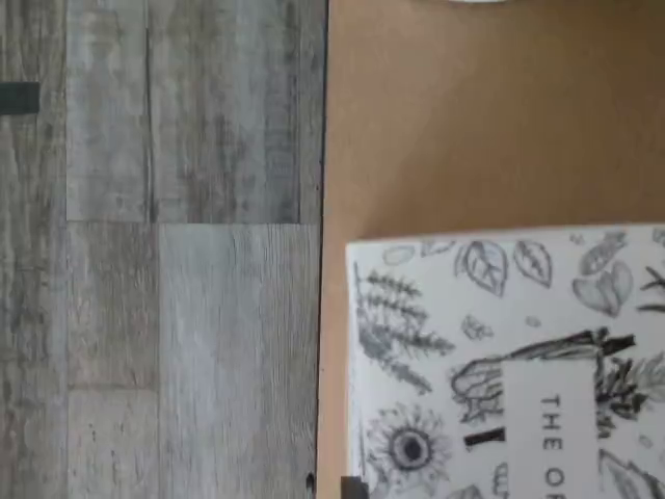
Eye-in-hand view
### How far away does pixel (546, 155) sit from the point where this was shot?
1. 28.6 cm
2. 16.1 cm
1. 28.6 cm

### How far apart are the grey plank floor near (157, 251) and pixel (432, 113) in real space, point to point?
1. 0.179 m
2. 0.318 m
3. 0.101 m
1. 0.179 m

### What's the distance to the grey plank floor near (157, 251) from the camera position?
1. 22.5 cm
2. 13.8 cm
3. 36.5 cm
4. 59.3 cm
3. 36.5 cm

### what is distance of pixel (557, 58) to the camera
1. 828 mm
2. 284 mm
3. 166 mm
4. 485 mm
2. 284 mm

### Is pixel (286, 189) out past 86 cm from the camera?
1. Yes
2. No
2. No

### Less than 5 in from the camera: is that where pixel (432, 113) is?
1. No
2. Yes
1. No

